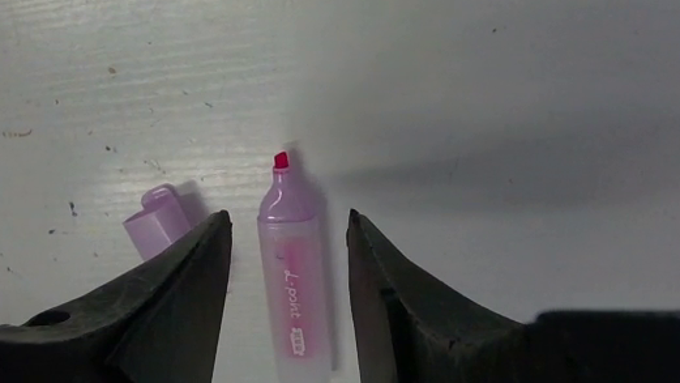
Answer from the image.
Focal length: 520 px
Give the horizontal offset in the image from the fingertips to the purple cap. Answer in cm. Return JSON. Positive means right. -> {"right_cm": -5.3}
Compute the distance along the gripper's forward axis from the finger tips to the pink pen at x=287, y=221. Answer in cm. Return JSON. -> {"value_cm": 3.2}
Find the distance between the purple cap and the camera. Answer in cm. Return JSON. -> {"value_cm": 19.8}
